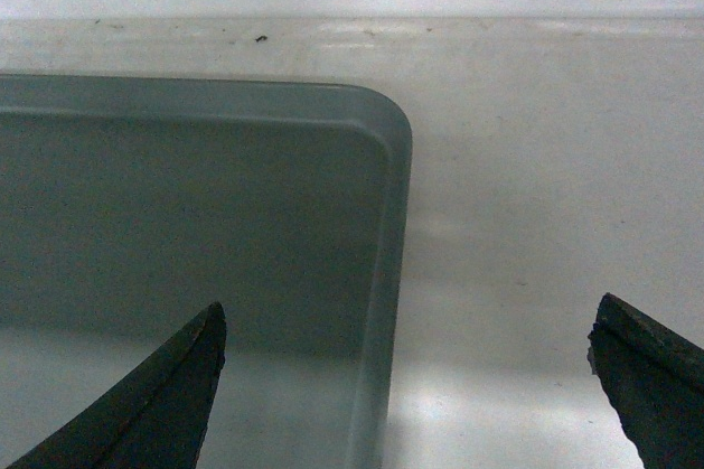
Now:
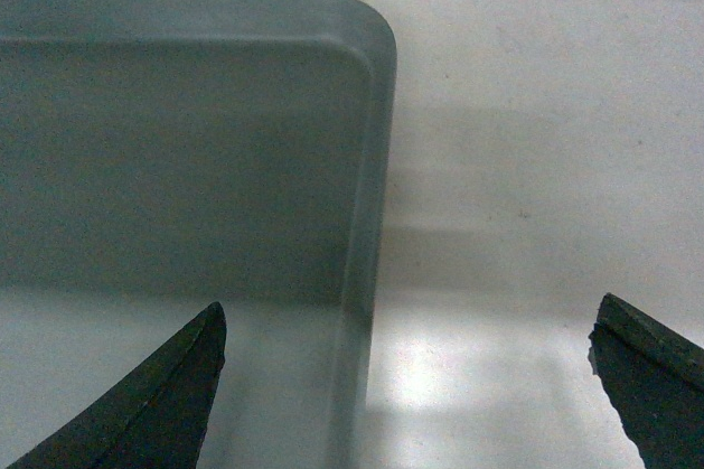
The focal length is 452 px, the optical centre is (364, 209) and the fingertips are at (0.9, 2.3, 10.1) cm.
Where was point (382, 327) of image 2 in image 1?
[398, 380]
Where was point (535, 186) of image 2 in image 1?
[531, 258]
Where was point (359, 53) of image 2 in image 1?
[378, 136]
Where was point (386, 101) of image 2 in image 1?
[402, 179]
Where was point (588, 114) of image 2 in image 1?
[577, 196]
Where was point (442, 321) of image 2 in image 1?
[450, 377]
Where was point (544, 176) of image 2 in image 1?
[539, 249]
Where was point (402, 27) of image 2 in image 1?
[416, 114]
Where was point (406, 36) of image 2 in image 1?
[420, 122]
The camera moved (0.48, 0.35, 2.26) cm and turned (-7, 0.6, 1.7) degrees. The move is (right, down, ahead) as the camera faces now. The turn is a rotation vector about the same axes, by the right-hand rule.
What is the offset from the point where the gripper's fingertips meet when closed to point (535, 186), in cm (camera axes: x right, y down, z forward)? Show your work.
Match in image 1: (531, 258)
Lens distortion: small
Without the rotation = (531, 258) rotated by (7, -0.6, -1.7) degrees = (525, 198)
Disparity in y = 198 - 186 = 12 px
Pixels from centre = 198 - 209 = -11 px
Depth = (focal length * move down - pixels from centre * move ahead) / disparity = (452 * 0.35 - (-11) * 2.26) / 12 = (158.2 - (-24.86)) / 12 = 183.06 / 12 = 15.3 cm
Right of the camera = (x - centre x) * depth / focal length = (535 - 364) * 15.3 / 452 = 5.8 cm
Down from the camera = (y - centre y) * depth / focal length = (186 - 209) * 15.3 / 452 = -0.8 cm
Offset = (right, down, depth) - fingertips = (5.8, -0.8, 15.3) - (0.9, 2.3, 10.1) = (4.9, -3.1, 5.2) cm
Between the fingers? no
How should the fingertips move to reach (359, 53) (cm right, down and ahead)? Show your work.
Match in image 1: (378, 136)
Lens distortion: small
Without the rotation = (378, 136) rotated by (7, -0.6, -1.7) degrees = (371, 78)
Disparity in y = 78 - 53 = 25 px
Pixels from centre = 78 - 209 = -131 px
Depth = (focal length * move down - pixels from centre * move ahead) / disparity = (452 * 0.35 - (-131) * 2.26) / 25 = (158.2 - (-296.06)) / 25 = 454.26 / 25 = 18.2 cm
Right of the camera = (x - centre x) * depth / focal length = (359 - 364) * 18.2 / 452 = -0.2 cm
Down from the camera = (y - centre y) * depth / focal length = (53 - 209) * 18.2 / 452 = -6.3 cm
Offset = (right, down, depth) - fingertips = (-0.2, -6.3, 18.2) - (0.9, 2.3, 10.1) = (-1.1, -8.6, 8.1) cm
Between the fingers? no
